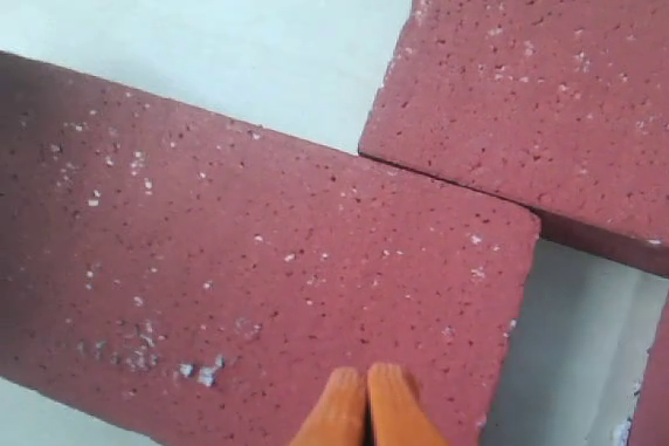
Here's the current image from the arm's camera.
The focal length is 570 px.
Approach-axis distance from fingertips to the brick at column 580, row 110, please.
101 mm.
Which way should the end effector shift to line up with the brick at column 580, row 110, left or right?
Right.
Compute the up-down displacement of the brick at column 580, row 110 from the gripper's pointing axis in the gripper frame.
50 mm up.
